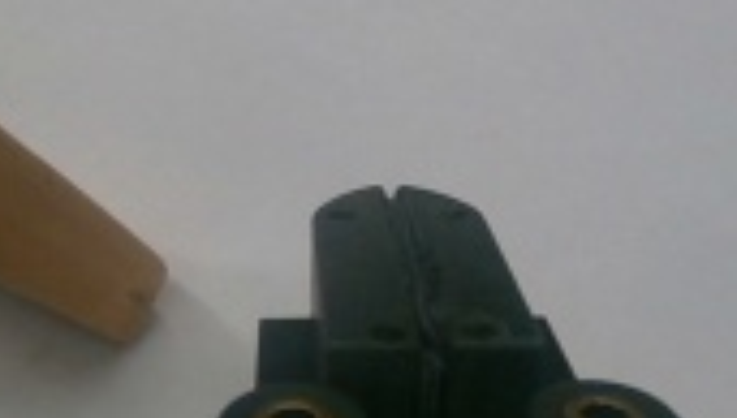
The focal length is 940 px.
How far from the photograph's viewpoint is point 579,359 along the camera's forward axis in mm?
220

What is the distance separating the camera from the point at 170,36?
0.275 meters

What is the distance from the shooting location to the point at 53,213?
0.496 feet

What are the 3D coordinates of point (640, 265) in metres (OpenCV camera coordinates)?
(0.067, 0.014, 0.239)

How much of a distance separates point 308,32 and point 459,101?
51mm

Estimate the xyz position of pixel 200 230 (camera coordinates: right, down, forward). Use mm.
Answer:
(-42, 5, 231)

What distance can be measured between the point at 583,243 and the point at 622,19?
95 mm

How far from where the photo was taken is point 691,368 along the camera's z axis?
0.221 metres

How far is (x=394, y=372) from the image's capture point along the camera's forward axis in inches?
3.06

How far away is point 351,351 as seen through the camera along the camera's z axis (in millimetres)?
77

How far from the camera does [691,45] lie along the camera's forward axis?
0.297 m

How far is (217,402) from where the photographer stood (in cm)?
20.3

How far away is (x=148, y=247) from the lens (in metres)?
0.225

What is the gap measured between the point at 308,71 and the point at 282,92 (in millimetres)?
12

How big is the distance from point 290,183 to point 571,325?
0.257ft

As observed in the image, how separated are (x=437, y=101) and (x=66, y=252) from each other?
136 mm

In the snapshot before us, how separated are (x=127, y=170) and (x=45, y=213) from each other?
0.310ft

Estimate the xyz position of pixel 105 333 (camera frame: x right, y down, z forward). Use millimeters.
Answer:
(-57, 27, 200)
